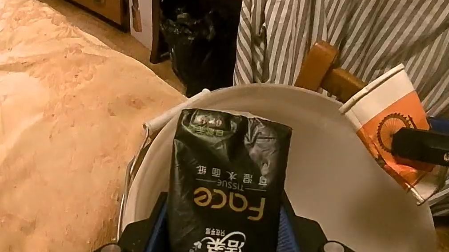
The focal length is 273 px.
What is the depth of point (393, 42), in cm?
52.5
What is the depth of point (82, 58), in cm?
26.4
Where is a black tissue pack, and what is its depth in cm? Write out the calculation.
Position in the image: (228, 186)
Edges: (169, 183), (281, 197)
Span in pixels = √((281 - 169)² + (197 - 183)²) = 113 px
Actual span ≈ 4.5 cm
Distance = focal length × actual span / span in pixels = 273 × 4.5 / 113 = 10.9 cm
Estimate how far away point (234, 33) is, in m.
0.72
